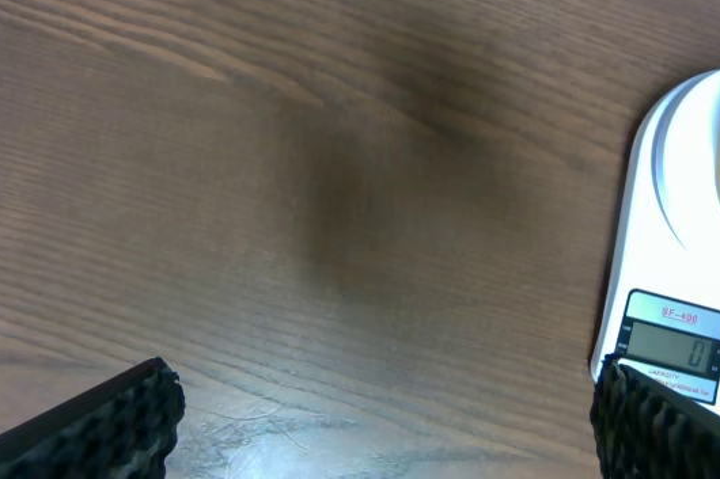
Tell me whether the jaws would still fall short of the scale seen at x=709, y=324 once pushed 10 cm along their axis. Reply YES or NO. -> YES
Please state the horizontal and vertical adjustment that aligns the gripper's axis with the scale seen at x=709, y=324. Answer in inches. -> The gripper should go 7.5 in right and 3.5 in down.
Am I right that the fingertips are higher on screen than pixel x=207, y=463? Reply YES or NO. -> YES.
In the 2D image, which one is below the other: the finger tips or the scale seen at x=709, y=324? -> The finger tips appear below the scale seen at x=709, y=324 in the 2D image.
